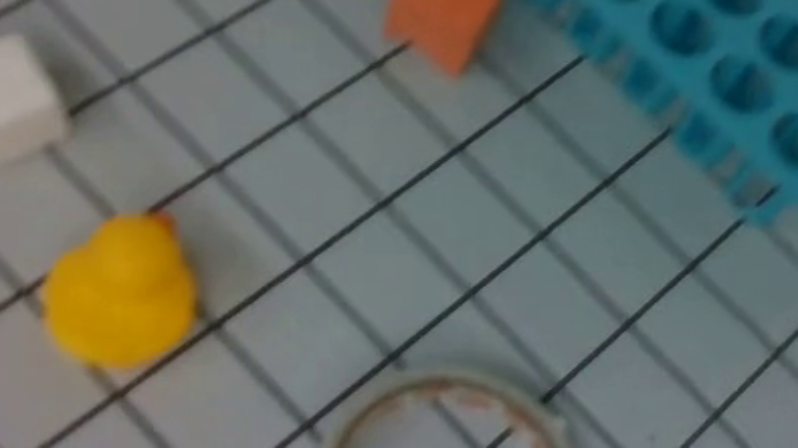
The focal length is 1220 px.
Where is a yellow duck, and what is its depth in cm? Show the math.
Position in the image: (118, 291)
Edge pixels: (44, 323), (188, 268)
Span in the image = √((188 - 44)² + (323 - 268)²) = 154 px
True span ≈ 5.1 cm
Depth = focal length · true span / span in the image = 1220 · 5.1 / 154 = 40.4 cm
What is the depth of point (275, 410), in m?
0.456
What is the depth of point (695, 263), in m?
0.533
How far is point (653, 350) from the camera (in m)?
0.509
